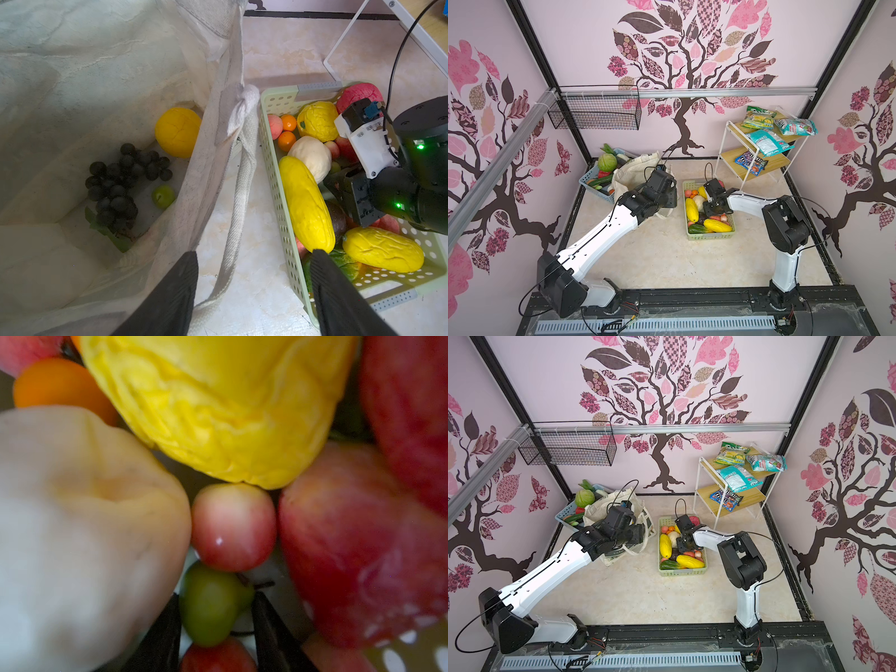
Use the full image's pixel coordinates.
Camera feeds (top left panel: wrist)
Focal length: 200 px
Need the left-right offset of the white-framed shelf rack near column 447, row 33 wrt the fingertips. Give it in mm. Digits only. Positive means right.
282
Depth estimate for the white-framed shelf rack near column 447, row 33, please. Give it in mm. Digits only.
281
